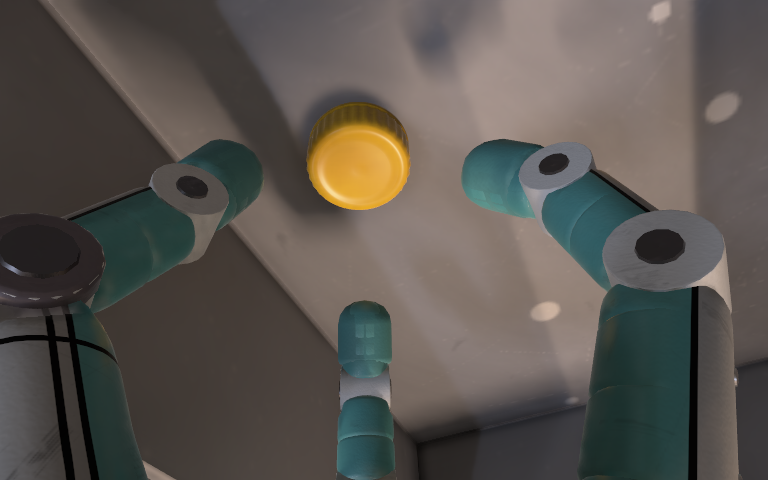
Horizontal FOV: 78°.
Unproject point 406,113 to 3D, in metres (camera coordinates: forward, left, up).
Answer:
(0.142, -0.007, 0.038)

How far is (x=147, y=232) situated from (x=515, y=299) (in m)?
0.16

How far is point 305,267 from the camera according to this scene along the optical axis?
0.18m

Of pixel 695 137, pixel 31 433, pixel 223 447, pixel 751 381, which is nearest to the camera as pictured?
pixel 31 433

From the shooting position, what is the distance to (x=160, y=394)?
0.368ft

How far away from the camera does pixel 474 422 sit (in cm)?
26.0

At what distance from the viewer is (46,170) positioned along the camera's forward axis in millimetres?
104

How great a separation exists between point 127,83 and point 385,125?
7.4 cm

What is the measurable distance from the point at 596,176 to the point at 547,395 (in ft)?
0.64

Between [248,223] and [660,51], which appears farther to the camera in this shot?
[248,223]

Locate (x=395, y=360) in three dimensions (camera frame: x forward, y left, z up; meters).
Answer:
(0.221, -0.005, -0.056)

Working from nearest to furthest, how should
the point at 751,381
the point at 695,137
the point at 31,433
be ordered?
the point at 31,433 → the point at 695,137 → the point at 751,381

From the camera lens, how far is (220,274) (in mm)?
151

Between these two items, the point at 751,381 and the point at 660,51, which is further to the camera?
the point at 751,381

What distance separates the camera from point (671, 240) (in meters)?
0.07

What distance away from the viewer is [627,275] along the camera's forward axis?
6.5 centimetres

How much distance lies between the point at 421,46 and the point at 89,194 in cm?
9.2

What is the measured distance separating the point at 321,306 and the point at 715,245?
0.503ft

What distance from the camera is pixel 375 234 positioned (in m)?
0.17

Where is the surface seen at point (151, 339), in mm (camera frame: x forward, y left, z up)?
(115, 57, -24)

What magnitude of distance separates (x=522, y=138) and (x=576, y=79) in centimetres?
2.2

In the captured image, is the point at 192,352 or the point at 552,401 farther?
the point at 552,401

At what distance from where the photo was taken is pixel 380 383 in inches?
5.07
